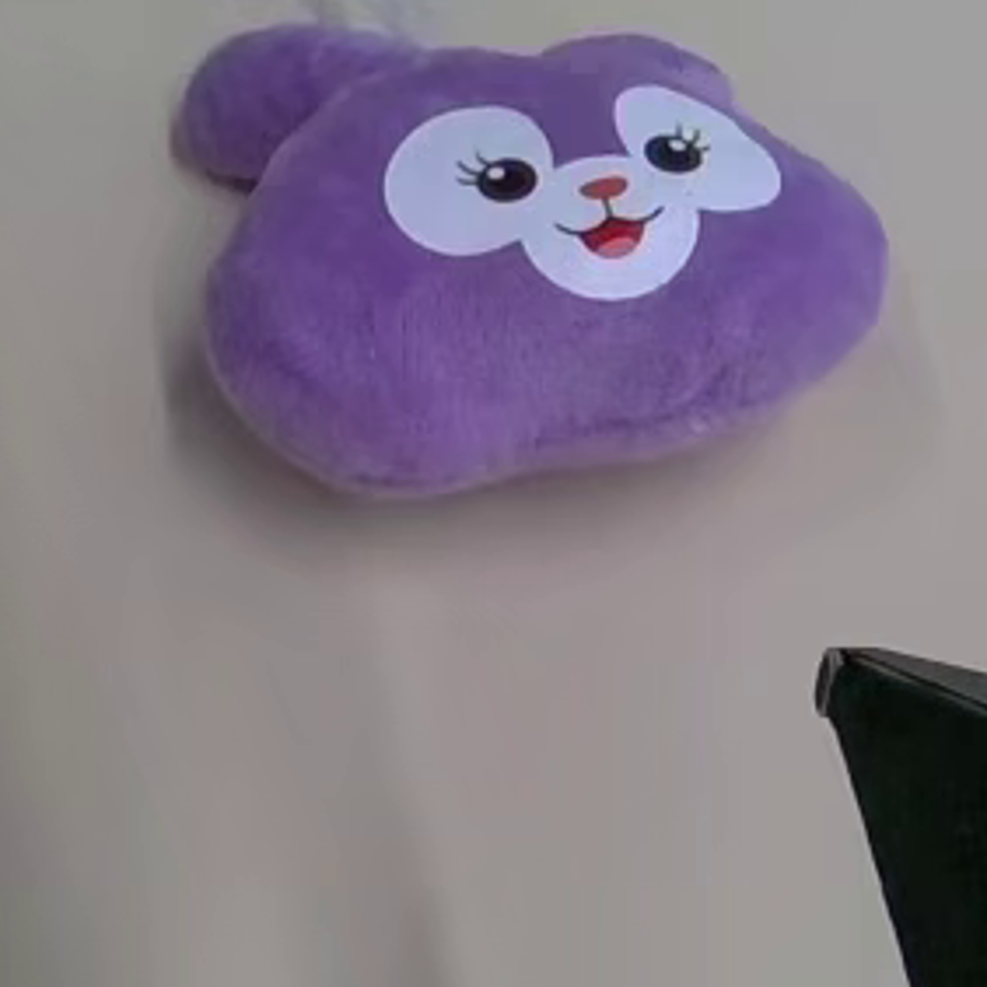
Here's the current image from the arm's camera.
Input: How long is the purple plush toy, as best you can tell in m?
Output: 0.099 m.
